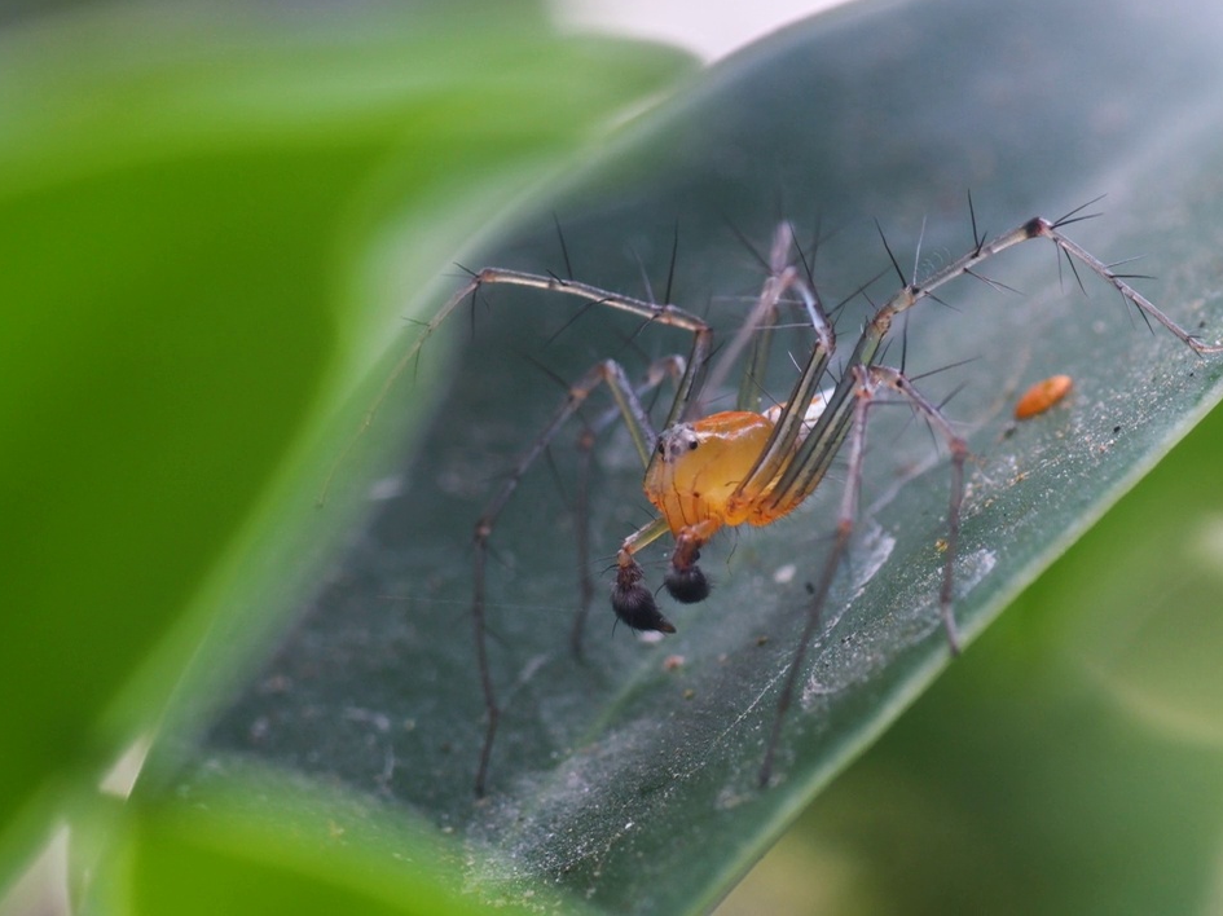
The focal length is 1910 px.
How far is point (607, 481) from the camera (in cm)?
3.3
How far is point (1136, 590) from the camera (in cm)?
2.7
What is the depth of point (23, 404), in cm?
1.7
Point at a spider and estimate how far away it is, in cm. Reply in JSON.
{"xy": [759, 444], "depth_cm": 3.2}
